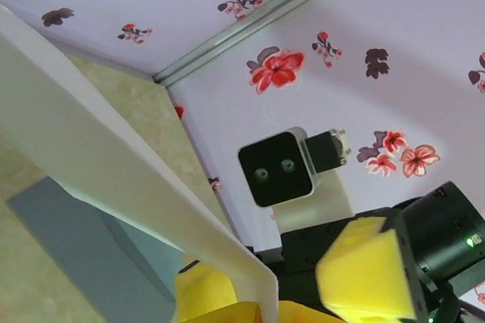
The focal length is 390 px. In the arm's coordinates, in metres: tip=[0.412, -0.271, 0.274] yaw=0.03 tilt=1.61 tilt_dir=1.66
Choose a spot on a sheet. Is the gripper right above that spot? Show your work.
Sheet: pixel (93, 155)
Spot straight below the gripper: below the picture
Offset right in the picture: about -0.050 m
Offset up in the picture: about -0.004 m
Picture right, in the arm's axes = (cos(yaw), sin(yaw)) = (cos(0.03), sin(0.03)) = (1.000, 0.030)
Picture up, in the arm's axes = (-sin(yaw), cos(yaw)) = (-0.030, 1.000)
Move = offset right * picture right + offset up * picture up = -0.050 * (1.000, 0.030) + (-0.004) * (-0.030, 1.000) = (-0.050, -0.005) m
Target = tip + move = (0.412, -0.271) + (-0.050, -0.005) = (0.362, -0.276) m
Distance to move = sqrt((-0.050)^2 + (-0.005)^2) = 0.050 m
Lined up (within 0.02 m)? 0.050 >= 0.02, so no
